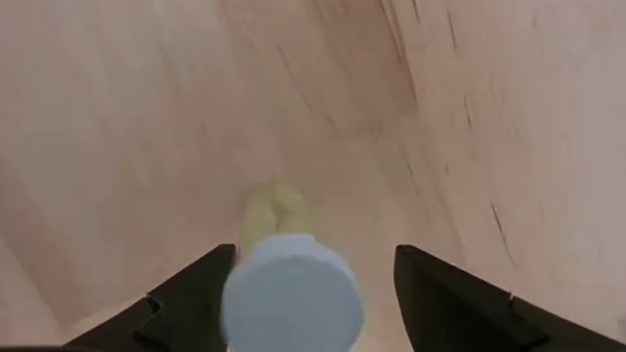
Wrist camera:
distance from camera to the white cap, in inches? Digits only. 2.8
